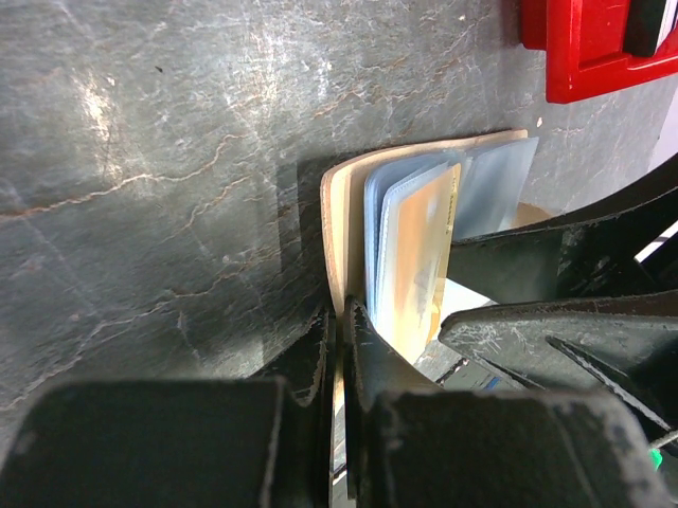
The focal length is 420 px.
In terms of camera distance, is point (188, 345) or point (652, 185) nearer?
point (188, 345)

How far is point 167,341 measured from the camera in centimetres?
10.8

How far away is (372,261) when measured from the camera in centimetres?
13.3

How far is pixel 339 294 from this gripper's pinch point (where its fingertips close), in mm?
15

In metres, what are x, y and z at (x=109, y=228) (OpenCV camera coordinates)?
(-0.051, -0.006, 0.088)

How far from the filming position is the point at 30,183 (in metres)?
0.08

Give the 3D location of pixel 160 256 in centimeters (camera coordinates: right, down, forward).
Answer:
(-4.4, 0.0, 9.9)

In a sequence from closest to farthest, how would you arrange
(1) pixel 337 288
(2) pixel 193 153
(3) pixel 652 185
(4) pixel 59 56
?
(4) pixel 59 56 < (2) pixel 193 153 < (1) pixel 337 288 < (3) pixel 652 185

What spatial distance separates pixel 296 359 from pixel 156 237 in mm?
43

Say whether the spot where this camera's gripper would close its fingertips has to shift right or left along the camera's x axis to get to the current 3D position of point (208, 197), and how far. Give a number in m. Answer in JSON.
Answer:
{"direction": "left", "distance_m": 0.032}

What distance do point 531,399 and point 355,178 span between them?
0.341ft

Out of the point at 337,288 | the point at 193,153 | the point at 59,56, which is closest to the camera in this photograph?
the point at 59,56

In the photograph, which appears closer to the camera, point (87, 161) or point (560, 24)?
point (87, 161)

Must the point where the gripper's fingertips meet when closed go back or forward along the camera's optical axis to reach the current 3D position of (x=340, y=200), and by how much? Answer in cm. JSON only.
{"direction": "back", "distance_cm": 2.3}

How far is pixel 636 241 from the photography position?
175 mm

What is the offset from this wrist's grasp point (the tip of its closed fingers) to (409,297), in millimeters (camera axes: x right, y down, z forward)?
(27, -3, 12)

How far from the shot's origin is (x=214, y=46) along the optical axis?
0.300 ft

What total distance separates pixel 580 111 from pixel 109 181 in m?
0.31

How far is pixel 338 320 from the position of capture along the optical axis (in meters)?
0.13

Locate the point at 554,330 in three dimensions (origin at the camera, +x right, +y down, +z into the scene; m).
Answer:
(0.070, 0.025, 0.138)

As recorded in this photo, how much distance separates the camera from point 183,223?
0.329 ft

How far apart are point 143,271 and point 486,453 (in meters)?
0.09

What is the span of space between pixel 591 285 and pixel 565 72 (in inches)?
3.67

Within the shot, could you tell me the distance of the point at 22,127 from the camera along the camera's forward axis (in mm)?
72

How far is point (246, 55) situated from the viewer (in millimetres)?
97

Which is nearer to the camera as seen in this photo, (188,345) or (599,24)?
(188,345)

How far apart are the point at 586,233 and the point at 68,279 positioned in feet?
0.60
